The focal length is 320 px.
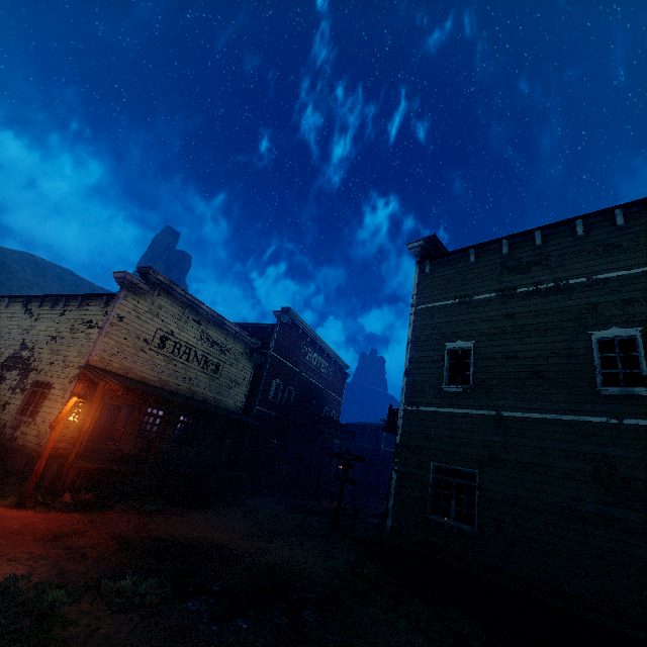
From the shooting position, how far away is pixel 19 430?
475 inches

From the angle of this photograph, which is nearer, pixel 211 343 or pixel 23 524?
pixel 23 524

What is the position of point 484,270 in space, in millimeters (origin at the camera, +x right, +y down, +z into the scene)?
(5806, -1911, 11648)

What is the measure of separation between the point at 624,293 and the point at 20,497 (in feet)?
56.1

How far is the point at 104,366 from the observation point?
12930 mm

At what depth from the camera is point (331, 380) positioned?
33750mm

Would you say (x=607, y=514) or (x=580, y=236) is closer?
(x=607, y=514)

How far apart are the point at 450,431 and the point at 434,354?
2.70m

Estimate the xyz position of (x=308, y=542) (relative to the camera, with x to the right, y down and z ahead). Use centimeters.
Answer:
(-52, 770, 1138)

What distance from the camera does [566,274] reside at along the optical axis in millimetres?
9766

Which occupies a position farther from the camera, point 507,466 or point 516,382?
point 516,382

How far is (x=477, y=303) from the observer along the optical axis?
1131cm

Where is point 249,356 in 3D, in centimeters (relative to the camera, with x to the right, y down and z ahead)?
(-487, 215, 2119)

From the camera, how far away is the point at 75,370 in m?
12.3

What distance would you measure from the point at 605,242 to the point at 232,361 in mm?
17813

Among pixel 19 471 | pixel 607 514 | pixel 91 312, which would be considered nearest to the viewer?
pixel 607 514

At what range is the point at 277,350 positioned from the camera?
24.4 meters

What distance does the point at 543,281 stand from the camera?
10141 mm

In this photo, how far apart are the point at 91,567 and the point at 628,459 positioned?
11.6m

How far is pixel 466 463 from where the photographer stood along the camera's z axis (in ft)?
31.2

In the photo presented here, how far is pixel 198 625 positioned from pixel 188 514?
7.30m

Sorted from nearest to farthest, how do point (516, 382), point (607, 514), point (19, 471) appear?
point (607, 514), point (516, 382), point (19, 471)

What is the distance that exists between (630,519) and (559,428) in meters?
2.12
